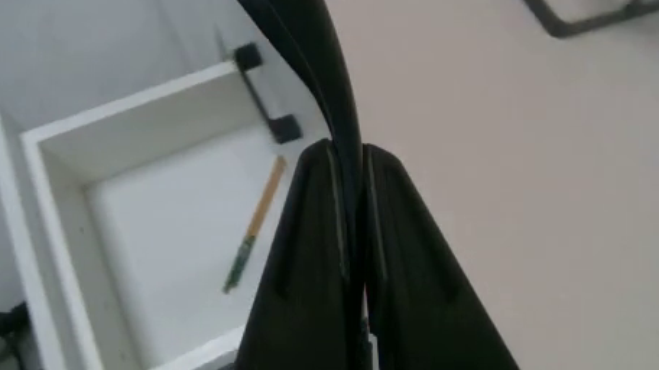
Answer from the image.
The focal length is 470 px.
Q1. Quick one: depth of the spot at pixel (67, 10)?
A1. Around 125.2 centimetres.

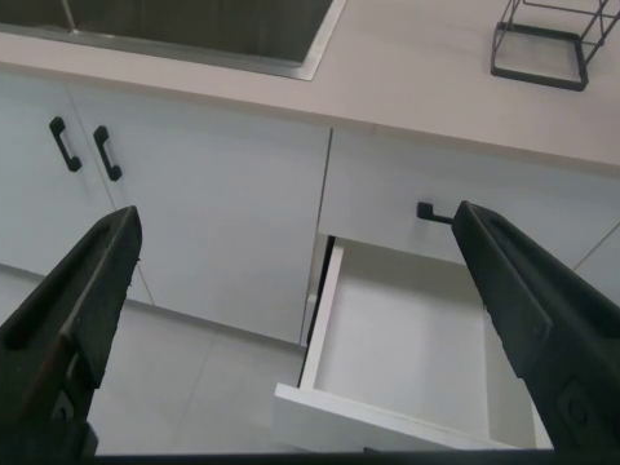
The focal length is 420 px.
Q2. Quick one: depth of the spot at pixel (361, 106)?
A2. Around 54.5 centimetres.

